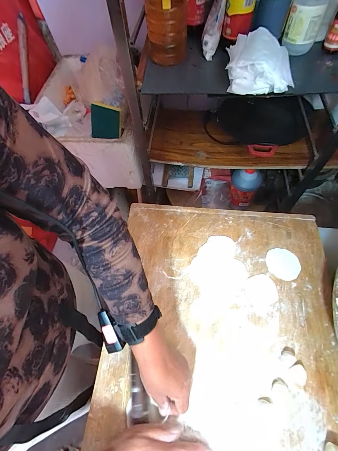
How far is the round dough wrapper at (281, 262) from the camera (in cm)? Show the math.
Edge pixels: (266, 264), (300, 264)
True size ≈ 8.2 cm
Size in the image = 300 − 266 = 34 px
Focal length ≈ 220 px
Distance from the camera = focal length × true size / size in the image = 220 × 8.2 / 34 = 53.1 cm
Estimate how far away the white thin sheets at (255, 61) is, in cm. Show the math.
Edge pixels: (225, 68), (290, 68)
True size ≈ 16.8 cm
Size in the image = 290 − 225 = 65 px
Distance from the camera = focal length × true size / size in the image = 220 × 16.8 / 65 = 56.9 cm
